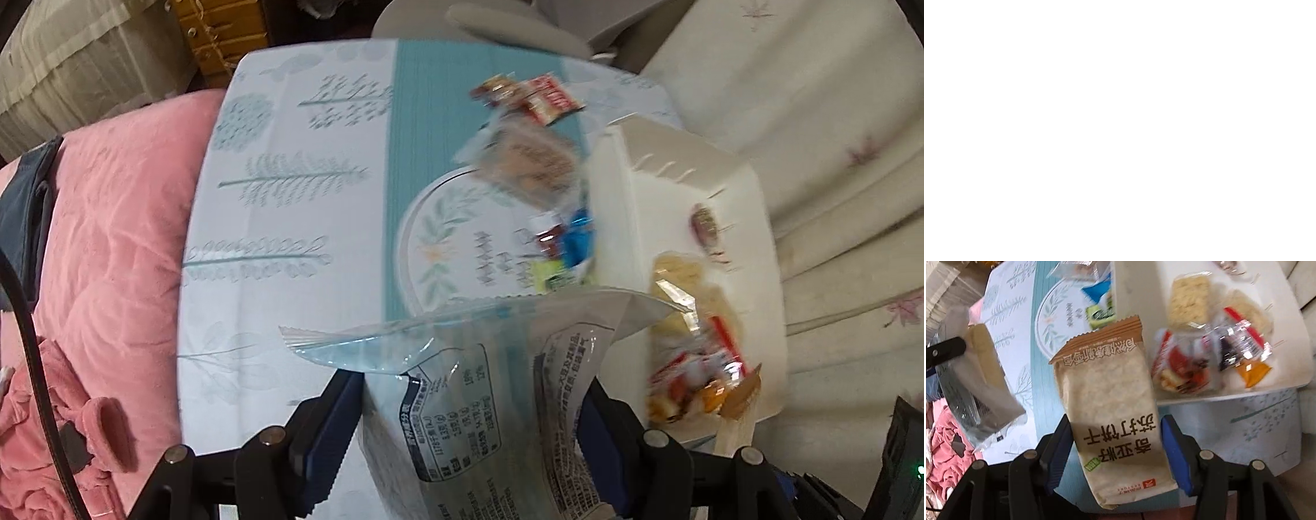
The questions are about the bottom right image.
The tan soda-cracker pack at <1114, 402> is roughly 0.05 meters across.
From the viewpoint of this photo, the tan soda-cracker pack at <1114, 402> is 0.10 meters away.
